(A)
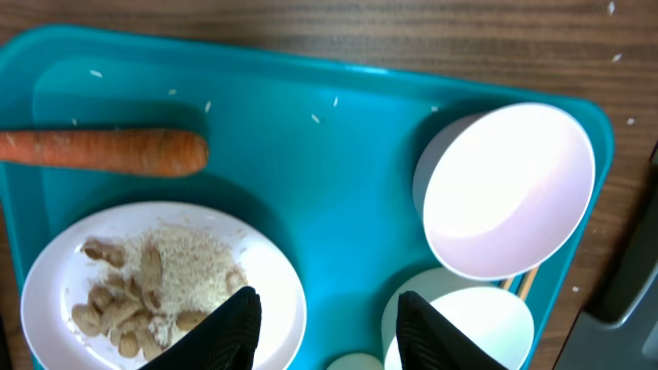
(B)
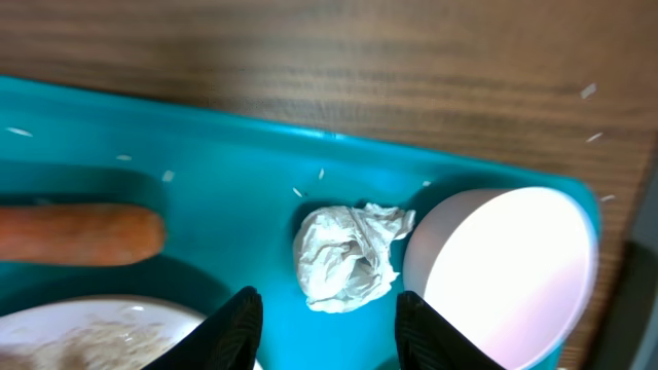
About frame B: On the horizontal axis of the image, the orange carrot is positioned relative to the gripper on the left.
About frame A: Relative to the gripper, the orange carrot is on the left.
